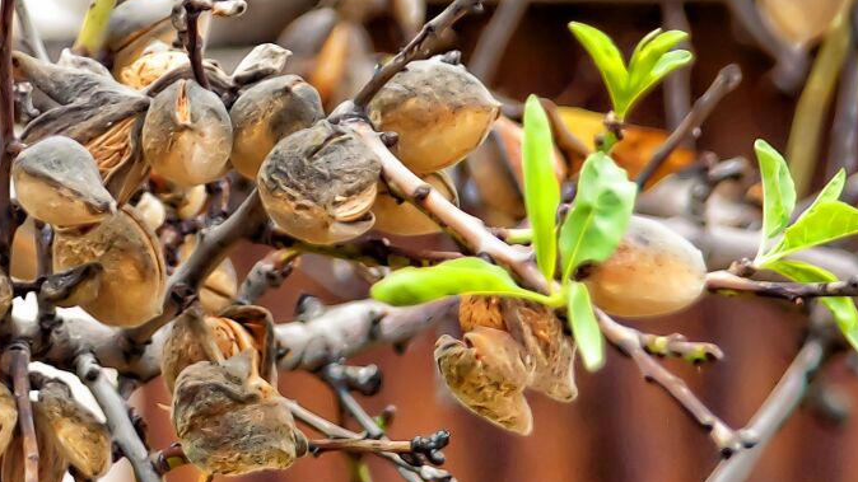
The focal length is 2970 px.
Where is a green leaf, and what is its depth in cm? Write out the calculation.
Pixel: (540, 186)
Edges: (534, 94), (548, 276)
Size in the image = √((548 − 534)² + (276 − 94)²) = 183 px
Actual size ≈ 3.7 cm
Distance from the camera = focal length × actual size ÷ size in the image = 2970 × 3.7 ÷ 183 = 60.0 cm
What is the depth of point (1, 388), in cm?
68.3
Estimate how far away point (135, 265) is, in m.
0.682
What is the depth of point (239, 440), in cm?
66.9
